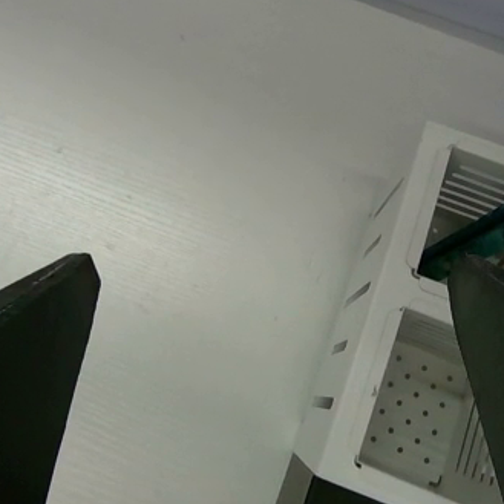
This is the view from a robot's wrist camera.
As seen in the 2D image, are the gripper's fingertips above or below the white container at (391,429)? above
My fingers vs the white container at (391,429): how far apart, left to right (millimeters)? right 76
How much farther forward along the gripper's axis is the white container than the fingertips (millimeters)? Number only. 48
